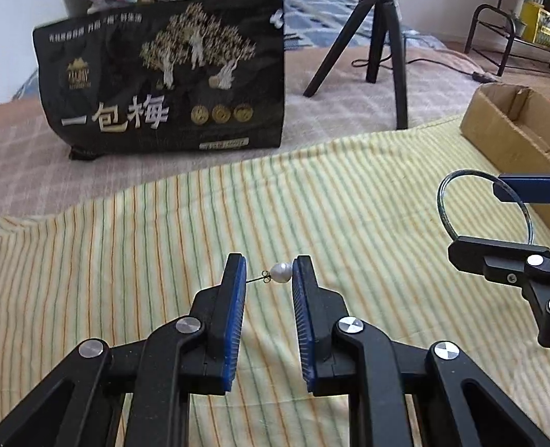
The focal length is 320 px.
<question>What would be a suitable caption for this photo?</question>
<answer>Robot gripper reaching for a tiny pearl-like item</answer>
<question>What is the depth value of the cardboard box at <517, 132>? Answer in millimeters. Answer in JSON.</question>
<answer>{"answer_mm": 240}</answer>
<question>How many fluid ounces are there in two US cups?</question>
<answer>16 fluid ounces</answer>
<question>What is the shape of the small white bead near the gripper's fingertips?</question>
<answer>Round, like a ball</answer>
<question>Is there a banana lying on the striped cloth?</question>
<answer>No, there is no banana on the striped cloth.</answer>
<question>Estimate how far from the lens the pearl earring at <280, 271> is. Answer in millimeters. Answer in JSON.</question>
<answer>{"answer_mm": 129}</answer>
<question>If you stretched a string from the striped cloth at <110, 271> straight to the pearl earring at <280, 271>, how long would it be? Answer in millimeters. Answer in JSON.</question>
<answer>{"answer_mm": 142}</answer>
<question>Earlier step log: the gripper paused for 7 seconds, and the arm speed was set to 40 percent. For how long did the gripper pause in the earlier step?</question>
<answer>The gripper paused for 7 seconds.</answer>
